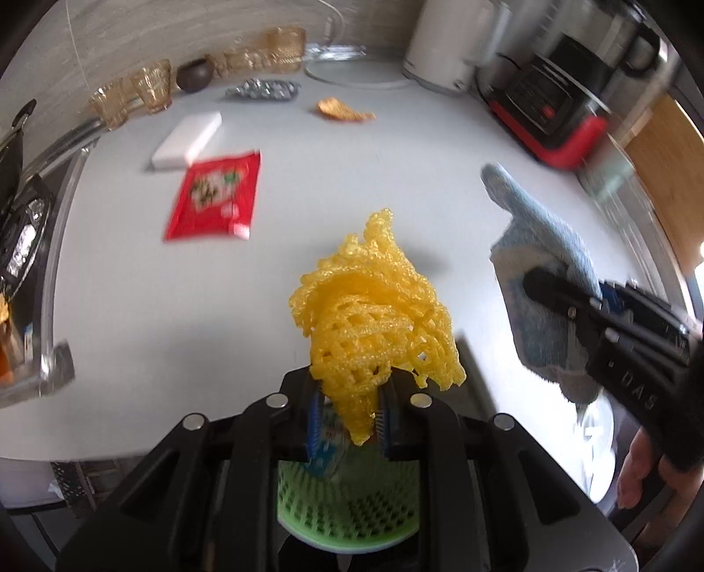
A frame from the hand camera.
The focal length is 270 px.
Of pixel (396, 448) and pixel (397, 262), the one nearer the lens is pixel (396, 448).
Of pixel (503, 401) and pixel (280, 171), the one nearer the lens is pixel (503, 401).
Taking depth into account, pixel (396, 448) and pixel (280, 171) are 286 mm apart.
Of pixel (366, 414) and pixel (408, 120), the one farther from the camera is pixel (408, 120).
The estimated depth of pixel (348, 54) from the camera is 436 mm.
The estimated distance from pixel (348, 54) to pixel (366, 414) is 656 mm.
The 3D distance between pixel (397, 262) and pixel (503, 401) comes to 194 mm.
